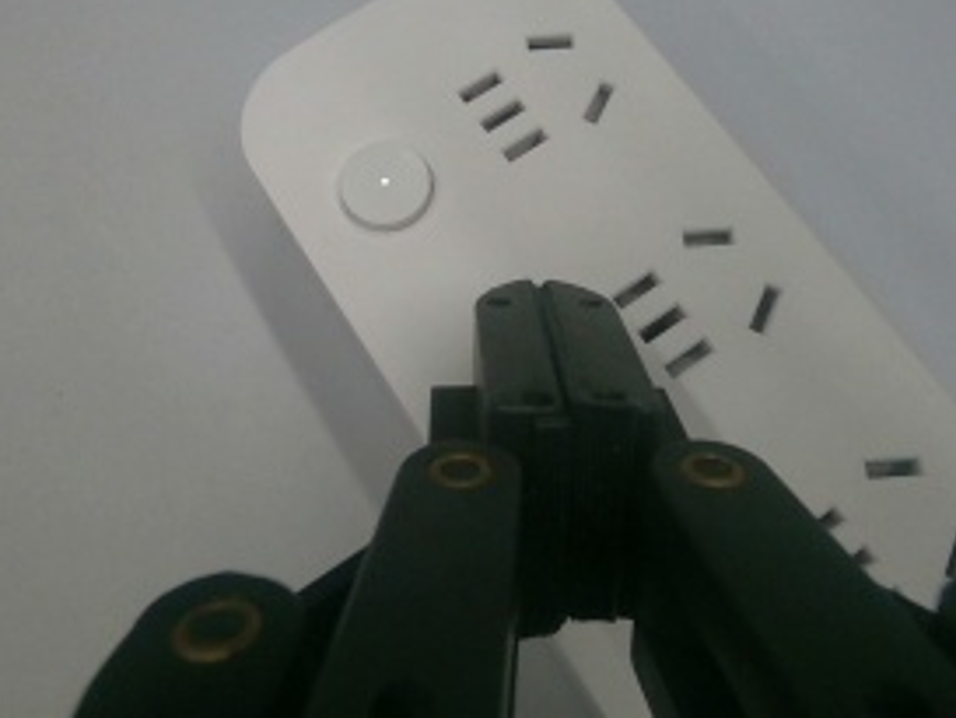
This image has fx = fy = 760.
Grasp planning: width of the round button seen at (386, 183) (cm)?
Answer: 1.4 centimetres
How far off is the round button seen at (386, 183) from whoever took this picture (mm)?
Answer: 119 millimetres
